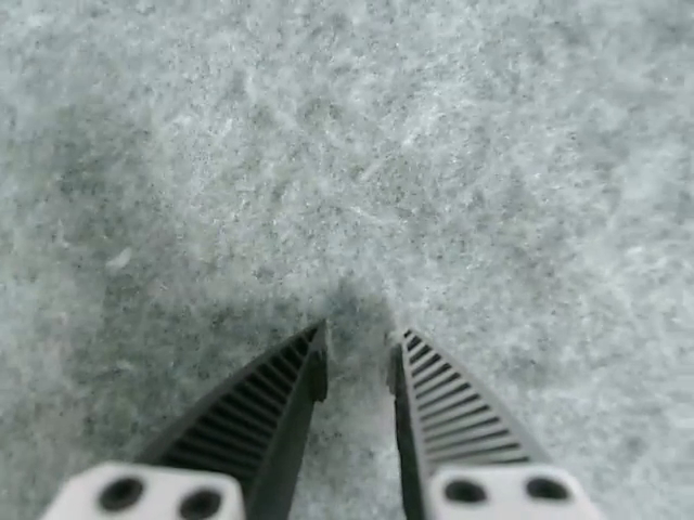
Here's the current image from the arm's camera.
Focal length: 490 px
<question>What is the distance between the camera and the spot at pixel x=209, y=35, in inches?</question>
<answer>5.7</answer>
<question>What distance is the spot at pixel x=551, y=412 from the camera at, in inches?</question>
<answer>4.8</answer>
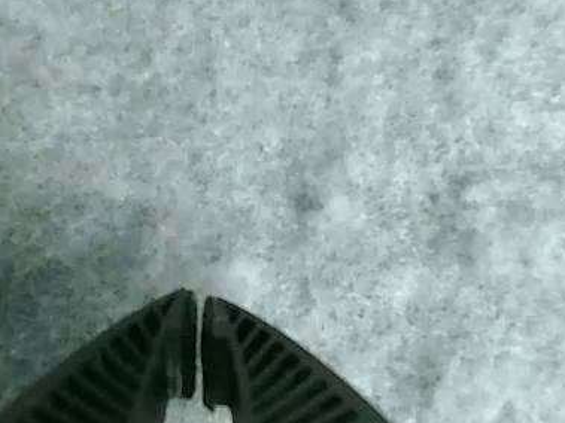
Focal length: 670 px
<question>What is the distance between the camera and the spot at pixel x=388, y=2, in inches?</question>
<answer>5.9</answer>
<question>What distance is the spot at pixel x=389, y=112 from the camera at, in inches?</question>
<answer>5.8</answer>
